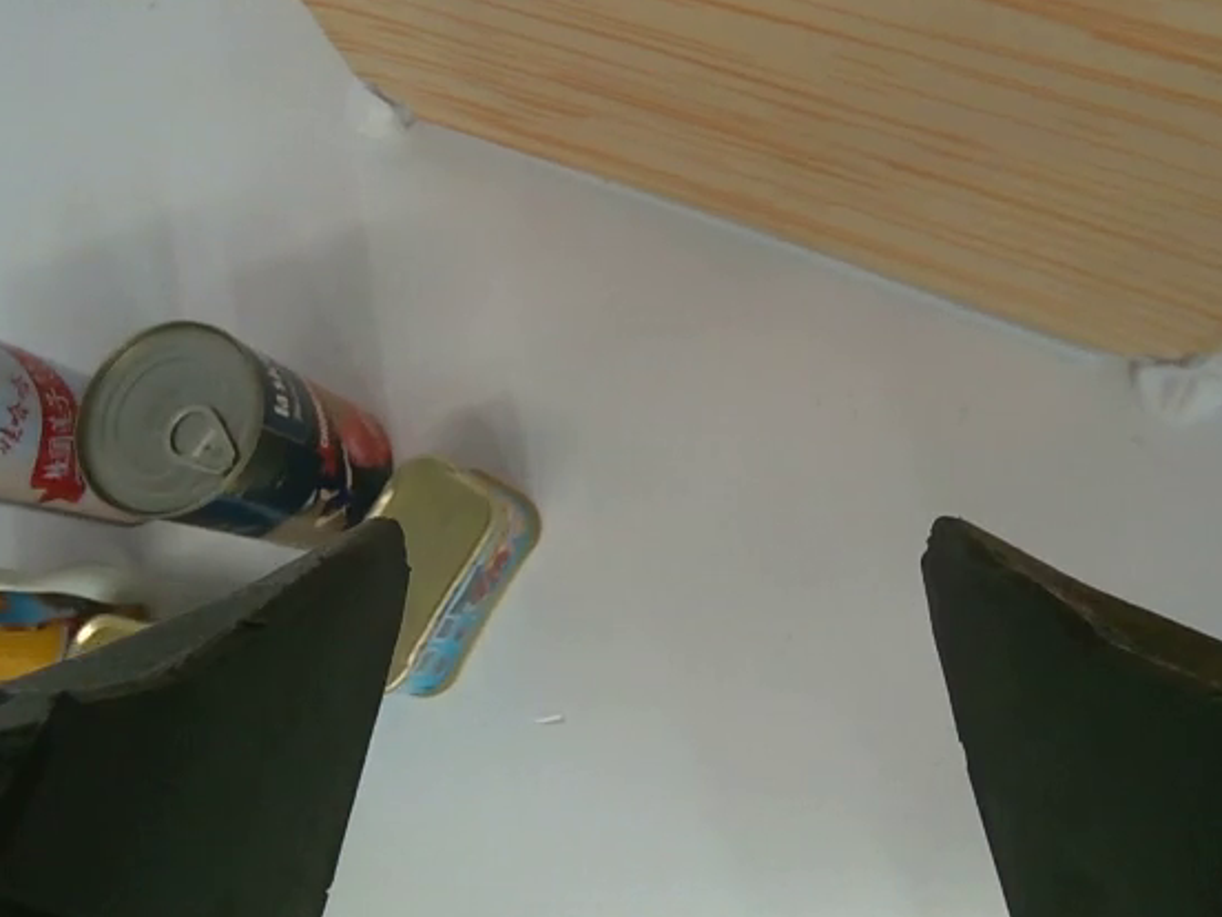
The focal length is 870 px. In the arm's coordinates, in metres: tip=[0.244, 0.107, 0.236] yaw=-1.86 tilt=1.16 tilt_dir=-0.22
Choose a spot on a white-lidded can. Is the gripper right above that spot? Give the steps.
White-lidded can: pixel (18, 397)
Spot straight below the gripper: (741, 615)
Gap right in the image ≈ -0.271 m
Gap up in the image ≈ 0.079 m
Image right, in the arm's axes = (cos(yaw), sin(yaw)) = (cos(-1.86), sin(-1.86)) = (-0.285, -0.958)
Image up, in the arm's axes = (-sin(yaw), cos(yaw)) = (0.958, -0.285)
Move = gap right * image right + gap up * image up = -0.271 * (-0.285, -0.958) + 0.079 * (0.958, -0.285) = (0.153, 0.237) m
Target = tip + move = (0.244, 0.107) + (0.153, 0.237) = (0.397, 0.344) m
Length of the move = sqrt(0.153^2 + 0.237^2) = 0.282 m
Lined up (within 0.02 m)? 0.282 >= 0.02, so no
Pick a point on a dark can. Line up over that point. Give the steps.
Dark can: pixel (202, 430)
Spot straight below the gripper: (741, 615)
Gap right in the image ≈ -0.186 m
Gap up in the image ≈ 0.060 m
Image right, in the arm's axes = (cos(yaw), sin(yaw)) = (cos(-1.86), sin(-1.86)) = (-0.285, -0.958)
Image up, in the arm's axes = (-sin(yaw), cos(yaw)) = (0.958, -0.285)
Move = gap right * image right + gap up * image up = -0.186 * (-0.285, -0.958) + 0.060 * (0.958, -0.285) = (0.110, 0.161) m
Target = tip + move = (0.244, 0.107) + (0.110, 0.161) = (0.354, 0.268) m
Length of the move = sqrt(0.110^2 + 0.161^2) = 0.195 m
Lined up before the move (within 0.02 m)? 0.195 >= 0.02, so no
